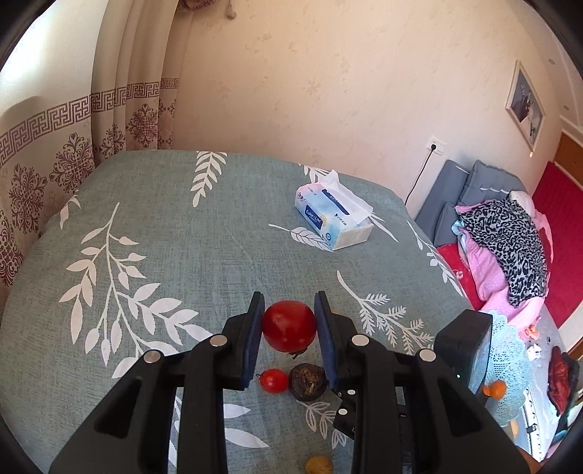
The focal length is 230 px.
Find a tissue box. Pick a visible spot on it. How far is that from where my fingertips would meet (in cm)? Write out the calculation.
Where the fingertips would meet: at (288, 299), depth ≈ 13.1 cm
Tissue box: at (320, 208), depth ≈ 36.5 cm
Ahead = object depth - fingertip depth = 36.5 - 13.1 = 23.4 cm
Right of the fingertips ≈ 5.2 cm
Down from the fingertips ≈ -8.8 cm
Total distance = sqrt(ahead^2 + right^2 + down^2) = sqrt(23.4^2 + 5.2^2 + (-8.8)^2) = 25.5 cm
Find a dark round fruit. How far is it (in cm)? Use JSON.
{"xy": [308, 382], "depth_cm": 18.1}
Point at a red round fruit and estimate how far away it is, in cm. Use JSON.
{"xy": [288, 321], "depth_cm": 11.0}
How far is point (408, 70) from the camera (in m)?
0.819
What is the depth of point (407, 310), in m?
0.309
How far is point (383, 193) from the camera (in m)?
0.543
